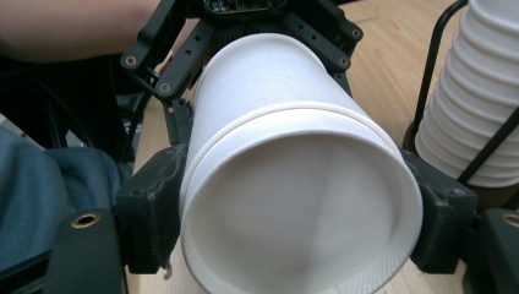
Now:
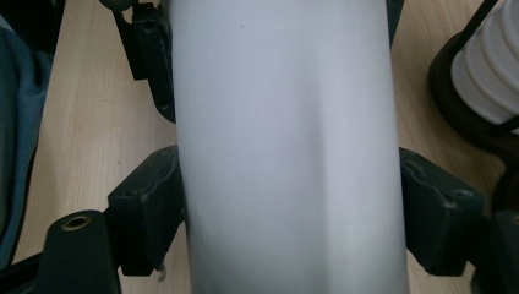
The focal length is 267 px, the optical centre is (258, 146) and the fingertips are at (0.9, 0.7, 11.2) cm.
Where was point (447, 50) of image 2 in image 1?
[411, 129]
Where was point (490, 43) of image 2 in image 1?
[435, 116]
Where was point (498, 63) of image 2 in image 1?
[444, 128]
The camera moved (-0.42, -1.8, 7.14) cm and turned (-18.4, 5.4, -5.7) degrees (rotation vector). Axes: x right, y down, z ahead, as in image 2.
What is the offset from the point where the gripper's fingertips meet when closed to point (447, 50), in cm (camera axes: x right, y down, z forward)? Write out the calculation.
Match in image 1: (411, 129)
Lens distortion: small
With the camera's turn undone = (411, 129) rotated by (18.4, -5.4, 5.7) degrees = (393, 56)
Shift in x = 393 - 447 = -54 px
Pixels from centre = 393 - 258 = 135 px
Depth = (focal length * move right - pixels from centre * move ahead) / shift = (267 * (-0.42) - 135 * 7.14) / (-54) = (-112.14 - 963.9) / (-54) = -1076.04 / (-54) = 19.9 cm
Right of the camera ~ 14.2 cm
Down from the camera ~ -7.3 cm
From the fingertips = (right, down, depth) - fingertips = (14.2, -7.3, 19.9) - (0.9, 0.7, 11.2) = (13.3, -8.0, 8.7) cm
Between the fingers? no
